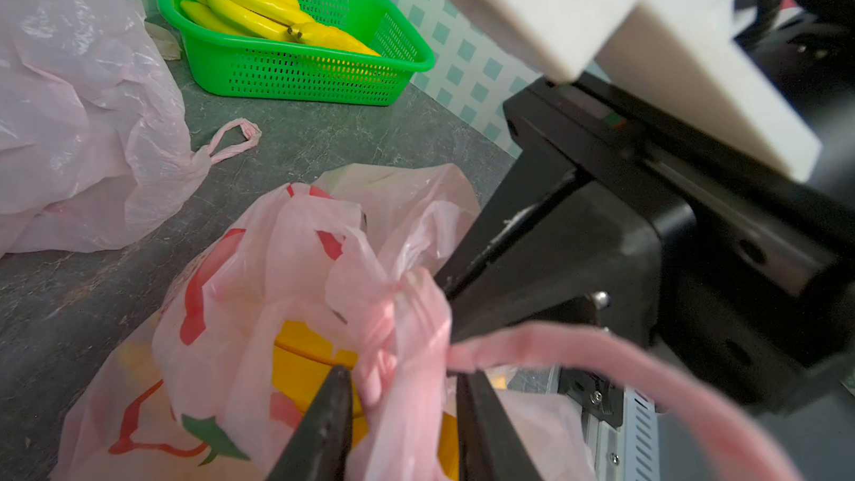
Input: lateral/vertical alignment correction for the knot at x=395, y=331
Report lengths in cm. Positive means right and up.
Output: [0, 2]
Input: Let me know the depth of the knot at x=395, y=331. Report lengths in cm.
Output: 9
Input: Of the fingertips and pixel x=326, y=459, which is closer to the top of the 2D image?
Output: the fingertips
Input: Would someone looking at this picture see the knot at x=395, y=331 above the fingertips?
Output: yes
